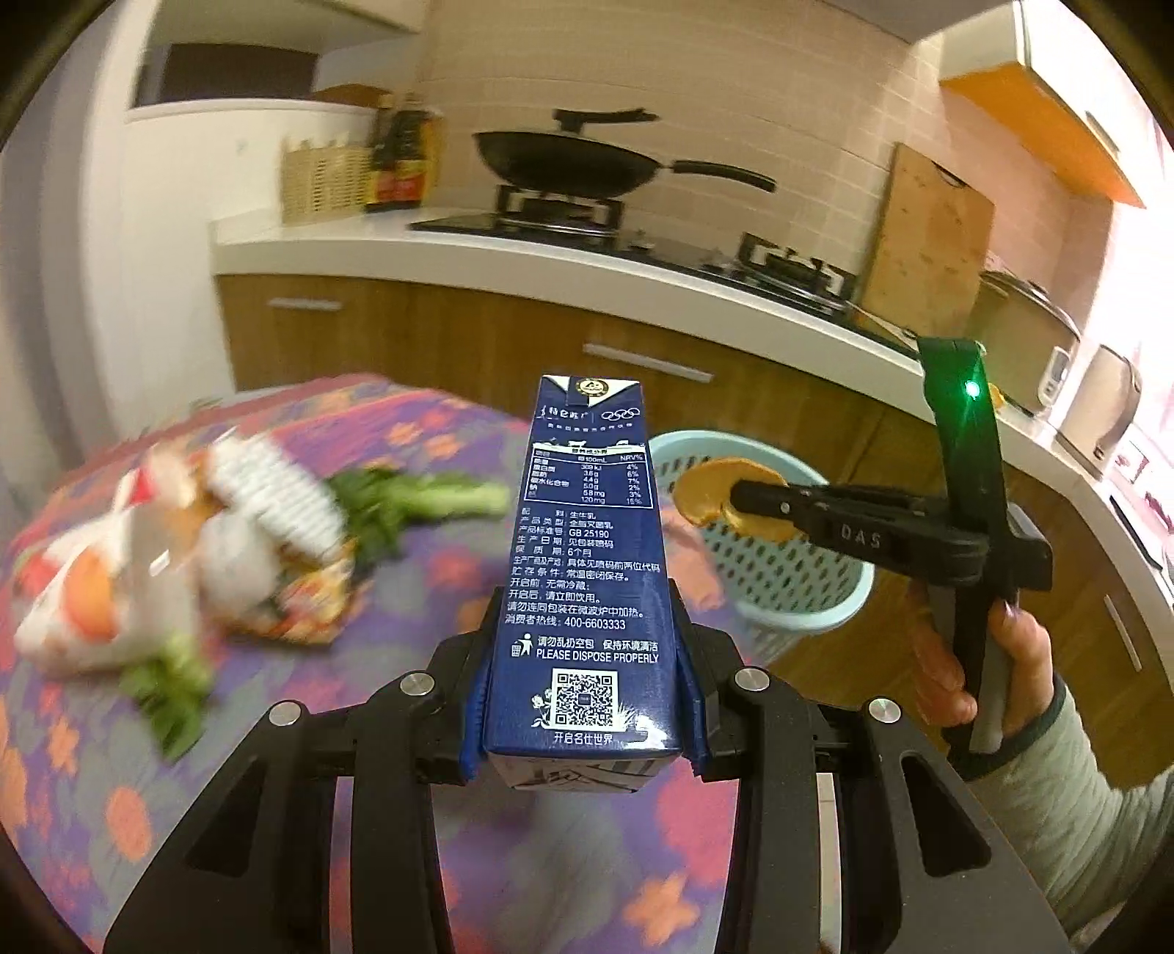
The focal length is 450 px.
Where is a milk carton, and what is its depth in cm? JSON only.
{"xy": [580, 713], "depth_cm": 7.8}
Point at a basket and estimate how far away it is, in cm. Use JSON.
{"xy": [323, 180], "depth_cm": 55.3}
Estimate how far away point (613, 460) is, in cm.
12.9
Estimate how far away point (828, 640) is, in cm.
71.3
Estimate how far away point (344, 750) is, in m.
0.061
